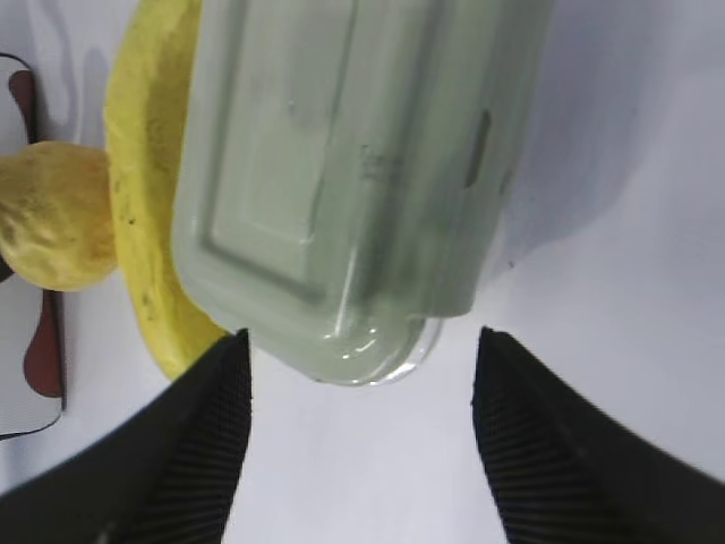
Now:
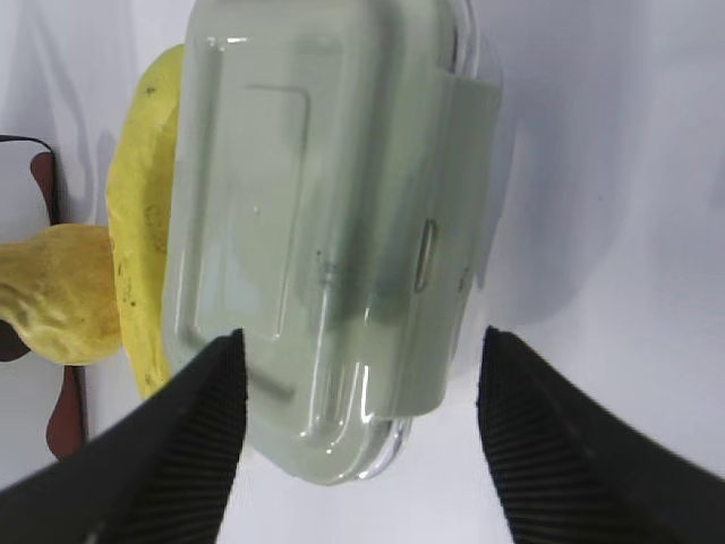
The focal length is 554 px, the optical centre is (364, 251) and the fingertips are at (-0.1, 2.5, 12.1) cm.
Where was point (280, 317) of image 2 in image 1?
[313, 219]
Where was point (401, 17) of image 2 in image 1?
out of view
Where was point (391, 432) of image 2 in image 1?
[423, 331]
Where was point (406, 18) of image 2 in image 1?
out of view
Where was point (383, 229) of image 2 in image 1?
[435, 121]
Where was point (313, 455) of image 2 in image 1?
[338, 356]
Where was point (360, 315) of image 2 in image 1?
[404, 211]
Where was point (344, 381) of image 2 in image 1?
[383, 280]
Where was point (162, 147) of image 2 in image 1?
[167, 56]
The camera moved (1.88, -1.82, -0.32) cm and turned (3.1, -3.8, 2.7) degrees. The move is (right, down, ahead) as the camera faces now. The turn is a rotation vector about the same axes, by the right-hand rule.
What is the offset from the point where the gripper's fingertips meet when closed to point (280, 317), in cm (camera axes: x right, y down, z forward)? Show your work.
Same point in image 1: (313, 219)
Lens distortion: small
Without the rotation = (313, 219) rotated by (-3.1, 3.8, -2.7) degrees = (349, 251)
Disparity in x = 349 − 280 = 69 px
Pixels from centre = 349 − 364 = -15 px
Depth = (focal length × move right − pixels from centre × move ahead) ÷ disparity = (554 × 1.88 − (-15) × (-0.32)) ÷ 69 = (1041.52 − 4.8) ÷ 69 = 1036.72 ÷ 69 = 15.0 cm
Right of the camera = (x − centre x) × depth ÷ focal length = (280 − 364) × 15.0 ÷ 554 = -2.3 cm
Down from the camera = (y − centre y) × depth ÷ focal length = (317 − 251) × 15.0 ÷ 554 = 1.8 cm
Offset = (right, down, depth) − fingertips = (-2.3, 1.8, 15.0) − (-0.1, 2.5, 12.1) = (-2.2, -0.7, 2.9) cm
Is that point where the fingertips would close? no
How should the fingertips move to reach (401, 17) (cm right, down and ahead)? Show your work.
Same point in image 1: out of view, so can't triangulate
Depth by eye ≈ 12.4 cm
Right of the camera = (x − centre x) × depth ÷ focal length = (401 − 364) × 12.4 ÷ 554 = 0.8 cm
Down from the camera = (y − centre y) × depth ÷ focal length = (17 − 251) × 12.4 ÷ 554 = -5.2 cm
Offset = (right, down, depth) − fingertips = (0.8, -5.2, 12.4) − (-0.1, 2.5, 12.1) = (0.9, -7.7, 0.3) cm
Is that point where the fingertips would close? no
